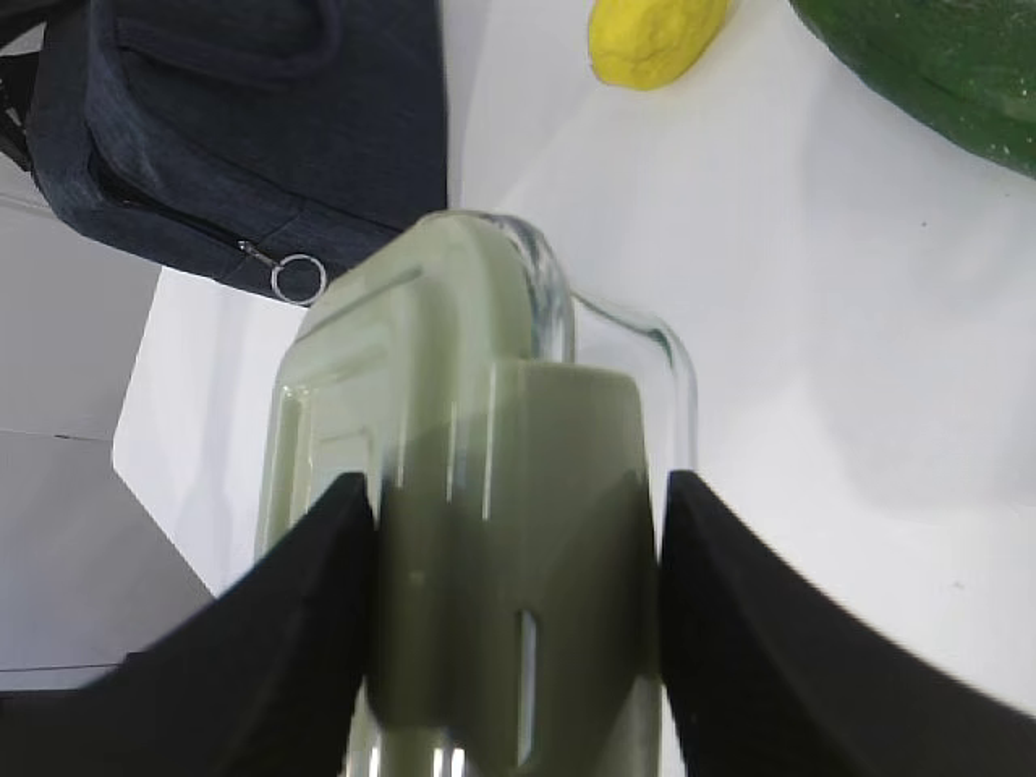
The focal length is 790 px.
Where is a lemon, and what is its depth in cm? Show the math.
Position in the image: (651, 42)
Edge pixels: (590, 45), (708, 45)
Span in the image = 708 - 590 = 118 px
Real span: about 5.1 cm
Depth = focal length * real span / span in the image = 790 * 5.1 / 118 = 34.1 cm
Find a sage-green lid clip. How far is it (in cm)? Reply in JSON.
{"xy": [520, 534], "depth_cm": 9.9}
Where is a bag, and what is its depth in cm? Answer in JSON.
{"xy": [245, 114], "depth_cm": 39.4}
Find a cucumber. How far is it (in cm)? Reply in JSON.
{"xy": [941, 73], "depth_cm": 23.9}
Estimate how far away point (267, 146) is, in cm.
40.1
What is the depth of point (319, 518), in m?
0.100
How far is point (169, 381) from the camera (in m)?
0.778
